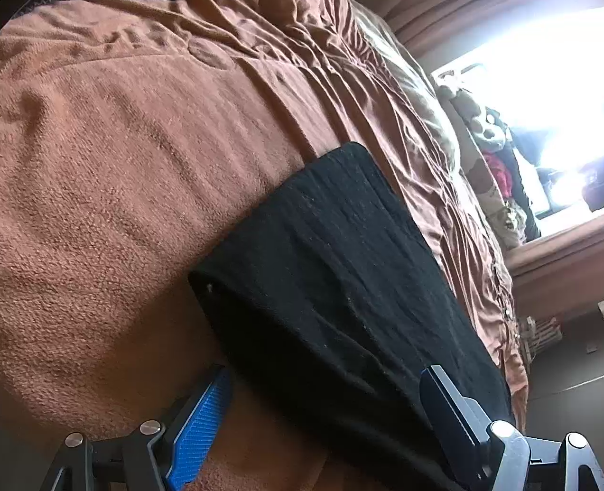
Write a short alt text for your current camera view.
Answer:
A robot gripper reaches toward folded black cloth on a bed with a rumpled brownish-orange blanket.
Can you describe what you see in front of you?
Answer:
A piece of black fabric lies folded on a wrinkled, brownish-orange blanket, with the two gripper fingers at the bottom of the view. In the background there are a bright window, curtains and a cluster of soft-looking items near the far edge of the bed.
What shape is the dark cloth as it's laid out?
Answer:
It's folded into a roughly rectangular, elongated shape.
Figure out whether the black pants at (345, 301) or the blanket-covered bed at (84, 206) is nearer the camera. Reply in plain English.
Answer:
The closer one is the blanket-covered bed.
